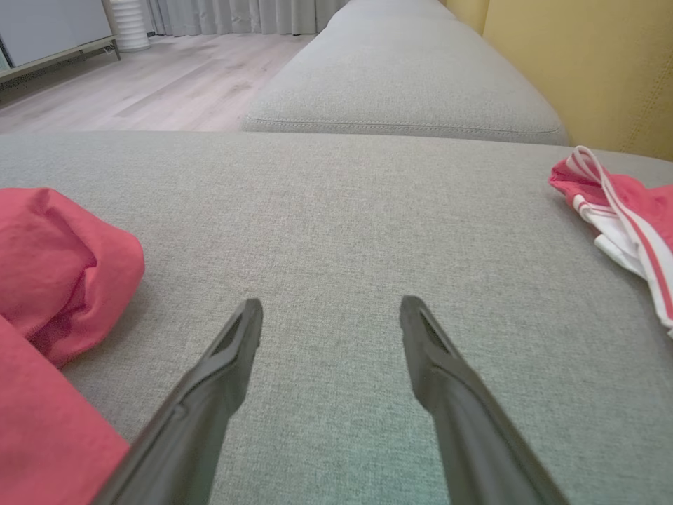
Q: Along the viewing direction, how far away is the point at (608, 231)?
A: Approximately 8.9 inches
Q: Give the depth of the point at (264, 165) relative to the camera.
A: Approximately 12.9 inches
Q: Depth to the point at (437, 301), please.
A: Approximately 7.8 inches
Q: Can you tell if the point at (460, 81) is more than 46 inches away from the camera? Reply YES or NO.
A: NO
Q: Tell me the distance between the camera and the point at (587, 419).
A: Approximately 5.9 inches
